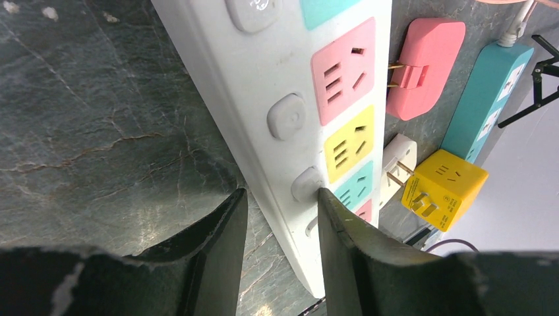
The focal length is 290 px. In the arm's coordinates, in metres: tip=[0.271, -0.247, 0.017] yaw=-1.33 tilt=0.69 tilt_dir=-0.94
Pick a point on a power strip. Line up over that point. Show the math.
Power strip: pixel (501, 62)
Spot straight below the gripper: (280, 194)
Error right in the image ≈ 0.258 m
Error up in the image ≈ 0.019 m
Image right, in the arm's axes = (cos(yaw), sin(yaw)) = (cos(-1.33), sin(-1.33)) = (0.238, -0.971)
Image up, in the arm's axes = (-sin(yaw), cos(yaw)) = (0.971, 0.238)
Move = error right · image right + error up · image up = 0.258 · (0.238, -0.971) + 0.019 · (0.971, 0.238) = (0.080, -0.246) m
New position = tip + move = (0.271, -0.247) + (0.080, -0.246) = (0.351, -0.493) m
Length of the move = √(0.080² + (-0.246)²) = 0.259 m
Already lined up (within 0.02 m)? 0.259 ≥ 0.02, so no
